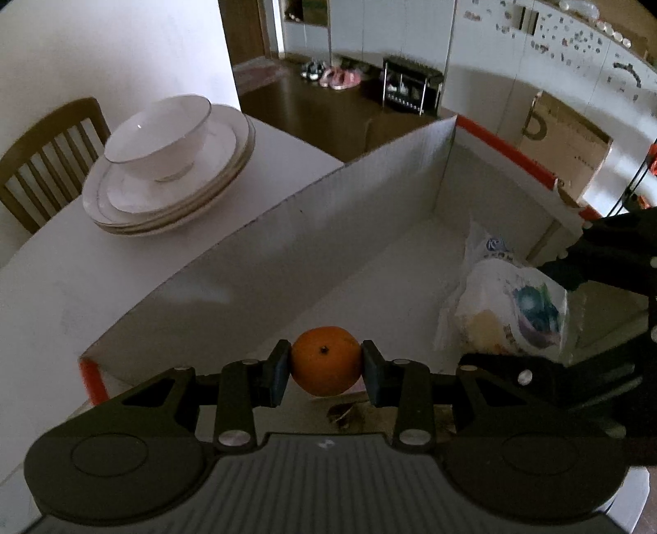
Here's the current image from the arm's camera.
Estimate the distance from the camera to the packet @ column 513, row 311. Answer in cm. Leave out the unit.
11.9
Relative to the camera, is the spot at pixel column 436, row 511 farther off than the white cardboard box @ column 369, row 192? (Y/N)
N
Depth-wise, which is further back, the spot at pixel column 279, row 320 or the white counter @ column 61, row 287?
white counter @ column 61, row 287
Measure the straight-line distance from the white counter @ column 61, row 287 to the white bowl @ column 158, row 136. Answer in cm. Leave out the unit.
20.0
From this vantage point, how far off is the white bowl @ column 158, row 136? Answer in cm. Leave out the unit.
25.1
